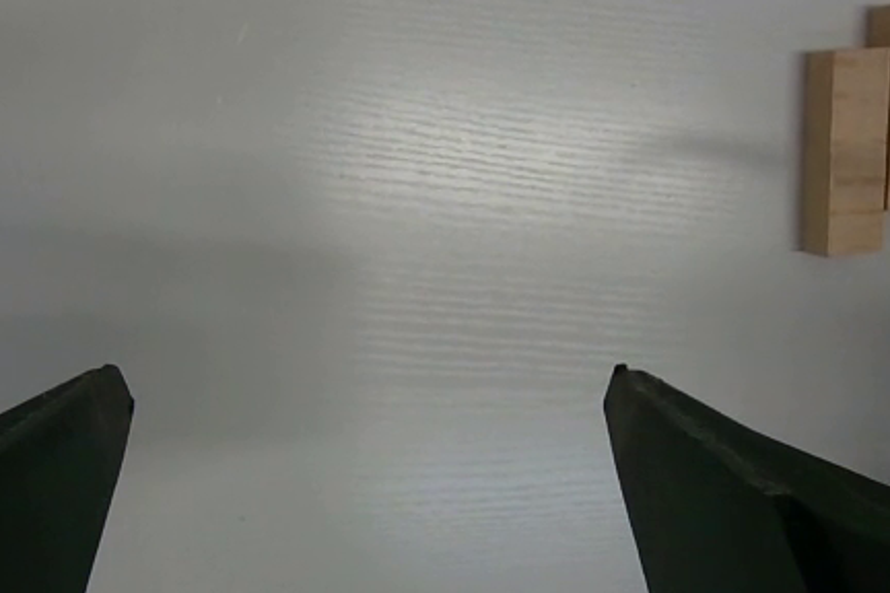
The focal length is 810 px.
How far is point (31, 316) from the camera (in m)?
0.251
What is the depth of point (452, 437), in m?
0.290
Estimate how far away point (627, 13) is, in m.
0.276
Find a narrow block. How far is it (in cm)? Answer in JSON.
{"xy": [847, 83], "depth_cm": 28.6}
